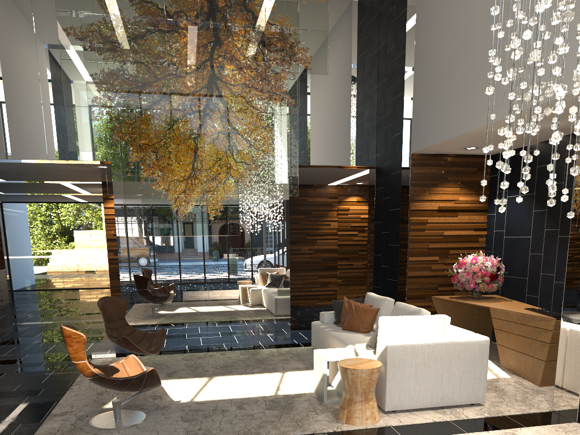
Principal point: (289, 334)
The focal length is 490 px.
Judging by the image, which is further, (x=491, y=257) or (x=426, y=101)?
(x=491, y=257)

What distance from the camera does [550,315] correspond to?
530 cm

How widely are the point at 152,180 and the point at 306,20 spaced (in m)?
3.13

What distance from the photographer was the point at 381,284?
843cm

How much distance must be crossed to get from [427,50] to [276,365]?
4.63 metres

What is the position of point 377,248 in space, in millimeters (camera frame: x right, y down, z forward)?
(1526, -1498, 8517)

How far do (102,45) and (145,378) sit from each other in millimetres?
4885

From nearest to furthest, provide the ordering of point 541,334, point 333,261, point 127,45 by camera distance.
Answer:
point 541,334 < point 127,45 < point 333,261

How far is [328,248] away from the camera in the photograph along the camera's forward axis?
1148 centimetres

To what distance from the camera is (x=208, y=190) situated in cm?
703

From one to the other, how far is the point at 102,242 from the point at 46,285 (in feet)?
7.55

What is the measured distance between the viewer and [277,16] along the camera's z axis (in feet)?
22.3

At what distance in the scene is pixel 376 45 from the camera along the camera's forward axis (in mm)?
8028

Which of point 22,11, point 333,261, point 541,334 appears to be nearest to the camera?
point 541,334

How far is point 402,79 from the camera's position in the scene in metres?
7.23

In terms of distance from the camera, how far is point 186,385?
5463 millimetres

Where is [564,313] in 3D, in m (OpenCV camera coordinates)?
(2.45, -0.19, 4.35)

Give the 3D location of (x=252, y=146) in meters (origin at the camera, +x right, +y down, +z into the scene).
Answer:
(-0.54, -2.71, 7.05)

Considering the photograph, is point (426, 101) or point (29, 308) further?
point (29, 308)

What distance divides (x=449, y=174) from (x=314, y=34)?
2.79m

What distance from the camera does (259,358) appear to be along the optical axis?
6655 mm

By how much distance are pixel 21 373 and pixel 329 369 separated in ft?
12.6

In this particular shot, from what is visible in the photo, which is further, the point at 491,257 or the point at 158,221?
the point at 491,257
